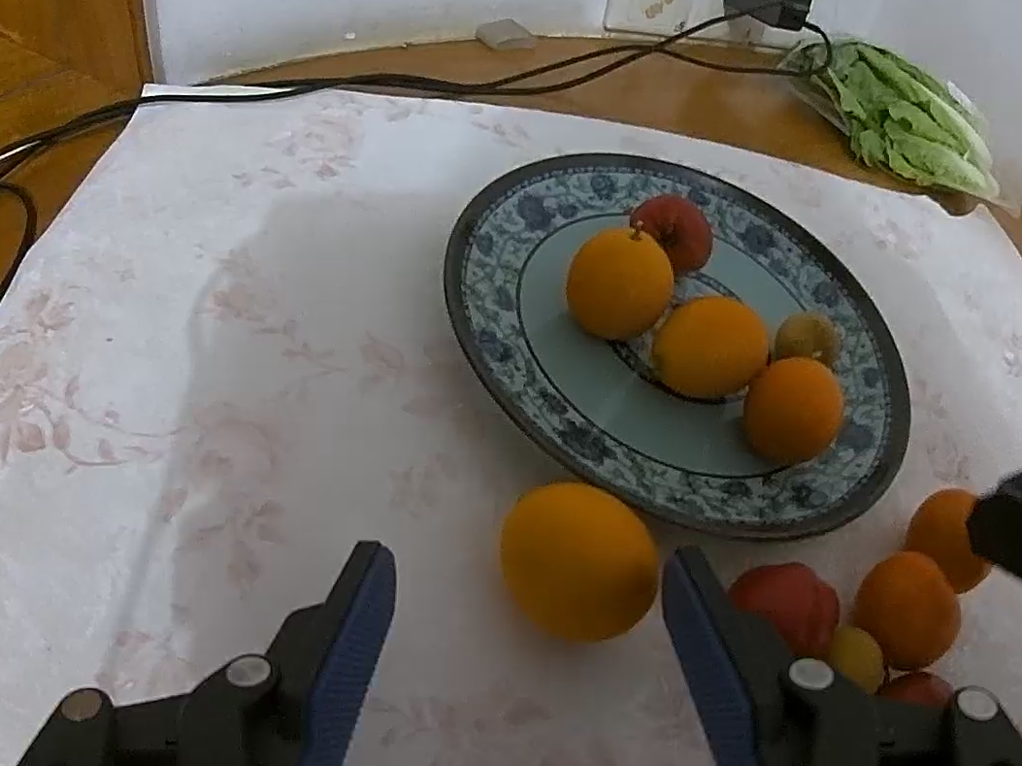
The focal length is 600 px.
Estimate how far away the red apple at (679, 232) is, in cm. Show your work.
True size ≈ 3.0 cm
Endpoints: (649, 199), (707, 262)
Size in pixels = sqrt((707 - 649)^2 + (262 - 199)^2) = 86 px
Distance = focal length * true size / size in pixels = 600 * 3.0 / 86 = 20.9 cm
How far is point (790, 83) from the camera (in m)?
0.369
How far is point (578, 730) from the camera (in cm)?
12.5
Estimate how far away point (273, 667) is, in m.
0.074
